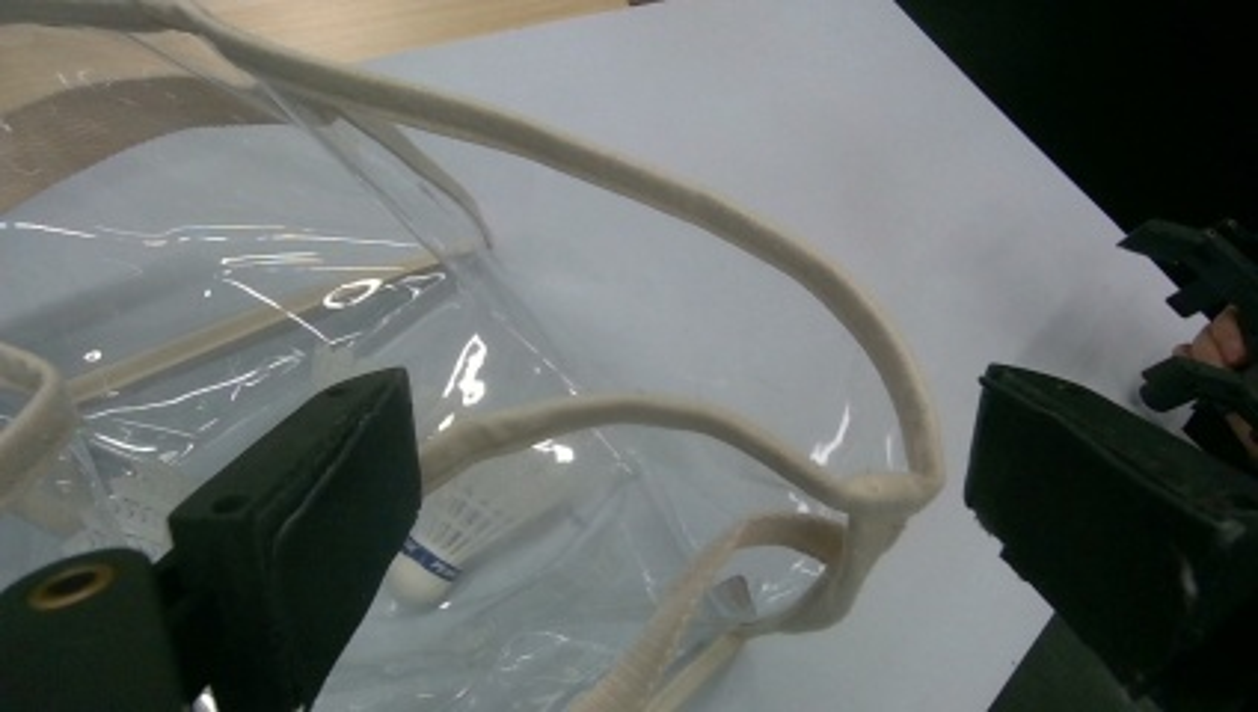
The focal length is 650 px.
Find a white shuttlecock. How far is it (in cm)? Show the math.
Location: (505, 493)
Edges: (390, 582), (564, 448)
Size in pixels = √((564 - 390)² + (582 - 448)²) = 220 px
Actual size ≈ 9.7 cm
Depth = focal length · actual size / size in pixels = 650 · 9.7 / 220 = 28.7 cm
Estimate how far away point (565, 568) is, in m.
0.30
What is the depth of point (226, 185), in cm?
32.2
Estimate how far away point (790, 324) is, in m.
0.40
